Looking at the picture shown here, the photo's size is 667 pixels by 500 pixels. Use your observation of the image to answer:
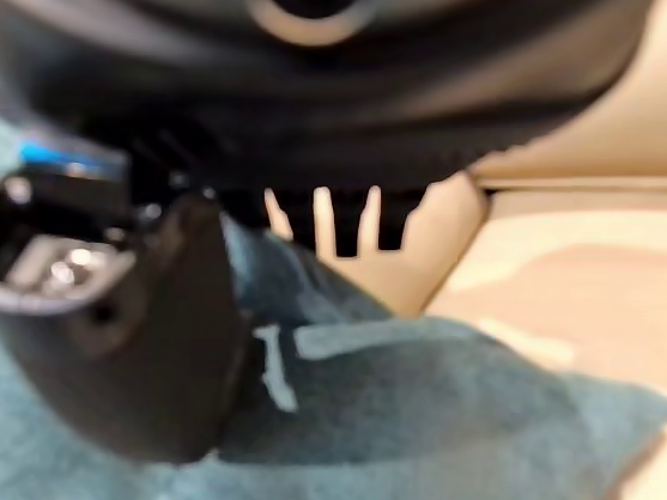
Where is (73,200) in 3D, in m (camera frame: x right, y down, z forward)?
(-0.046, -0.009, 0.065)

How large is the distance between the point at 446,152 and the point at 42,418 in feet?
0.353

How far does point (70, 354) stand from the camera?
2.50 inches

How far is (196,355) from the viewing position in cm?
8.7

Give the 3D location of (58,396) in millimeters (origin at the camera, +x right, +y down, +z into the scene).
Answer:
(-53, 28, 71)

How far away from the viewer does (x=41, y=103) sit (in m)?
0.052

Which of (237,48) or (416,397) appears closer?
(237,48)

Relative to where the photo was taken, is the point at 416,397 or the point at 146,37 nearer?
the point at 146,37

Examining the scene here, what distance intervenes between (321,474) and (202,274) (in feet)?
0.238

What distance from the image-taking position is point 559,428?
0.417 feet

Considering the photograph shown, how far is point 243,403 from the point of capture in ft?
0.357

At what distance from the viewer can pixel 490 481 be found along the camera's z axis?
0.400 feet

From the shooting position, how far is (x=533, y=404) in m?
0.128

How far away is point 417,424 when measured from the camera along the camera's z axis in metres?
0.123

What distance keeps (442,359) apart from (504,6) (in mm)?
111

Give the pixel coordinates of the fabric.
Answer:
[440,436]

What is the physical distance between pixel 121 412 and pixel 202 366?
19 millimetres

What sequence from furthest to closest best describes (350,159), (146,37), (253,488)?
(253,488) > (350,159) > (146,37)
